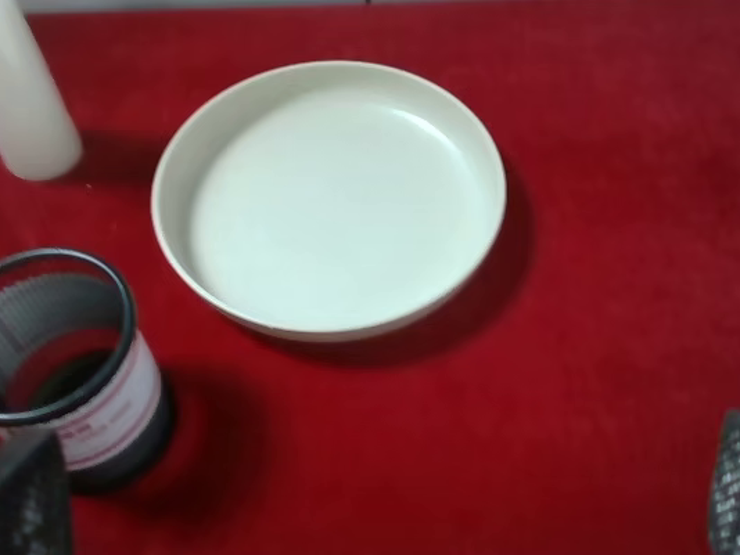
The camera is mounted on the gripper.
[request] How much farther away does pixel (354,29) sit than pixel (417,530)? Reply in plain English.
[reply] Pixel (354,29) is farther from the camera than pixel (417,530) by 0.210 meters.
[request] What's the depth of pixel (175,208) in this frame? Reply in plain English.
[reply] Pixel (175,208) lies at roughly 0.515 meters from the camera.
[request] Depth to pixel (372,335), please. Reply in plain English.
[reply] From where the picture was taken, pixel (372,335) is about 0.462 meters away.
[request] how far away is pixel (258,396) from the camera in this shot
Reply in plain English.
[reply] The depth of pixel (258,396) is 0.460 meters.
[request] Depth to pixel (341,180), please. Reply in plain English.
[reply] From the lens, pixel (341,180) is about 0.540 meters away.
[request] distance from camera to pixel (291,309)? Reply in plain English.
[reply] Measured from the camera, pixel (291,309) is 0.485 meters away.
